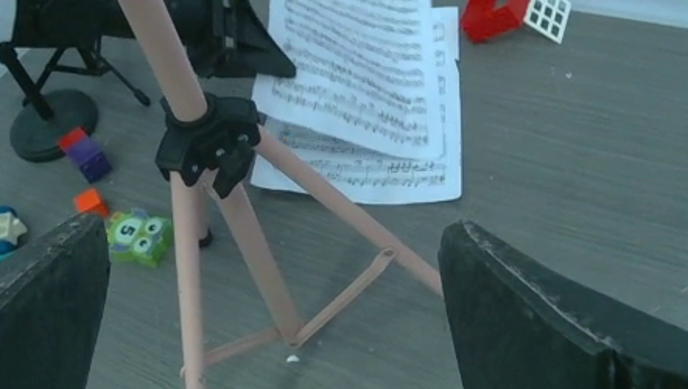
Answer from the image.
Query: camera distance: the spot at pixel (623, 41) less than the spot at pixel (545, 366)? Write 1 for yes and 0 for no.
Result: 0
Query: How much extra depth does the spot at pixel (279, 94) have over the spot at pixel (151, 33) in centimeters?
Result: The spot at pixel (279, 94) sits 39.8 cm further back.
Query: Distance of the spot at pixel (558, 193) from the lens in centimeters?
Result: Close to 64.9 cm.
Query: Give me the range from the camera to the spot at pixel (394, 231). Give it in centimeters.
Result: Looks like 65.1 cm.
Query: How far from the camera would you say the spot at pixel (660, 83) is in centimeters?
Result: 71.0 cm.
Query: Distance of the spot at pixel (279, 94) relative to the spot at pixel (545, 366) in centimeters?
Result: ~62.4 cm
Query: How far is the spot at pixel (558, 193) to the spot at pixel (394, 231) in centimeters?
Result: Straight line: 15.6 cm.
